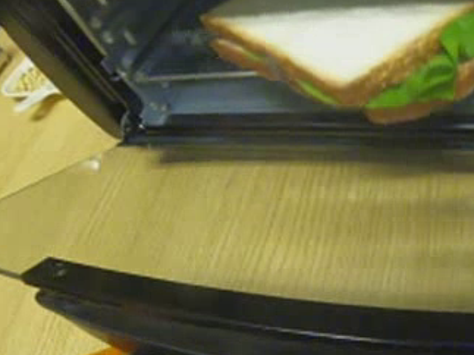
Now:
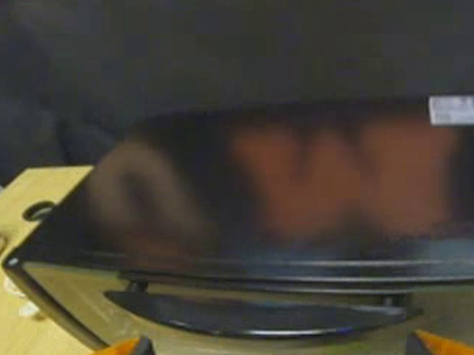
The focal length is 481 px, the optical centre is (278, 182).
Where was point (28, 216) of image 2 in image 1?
hidden
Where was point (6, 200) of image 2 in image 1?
hidden
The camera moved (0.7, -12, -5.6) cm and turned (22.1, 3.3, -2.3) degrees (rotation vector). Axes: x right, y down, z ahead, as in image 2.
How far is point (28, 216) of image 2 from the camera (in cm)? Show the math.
Same point in image 1: hidden, so can't triangulate
Estimated depth: about 79.3 cm
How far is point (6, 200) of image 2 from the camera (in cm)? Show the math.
Same point in image 1: hidden, so can't triangulate
Estimated depth: about 86.0 cm
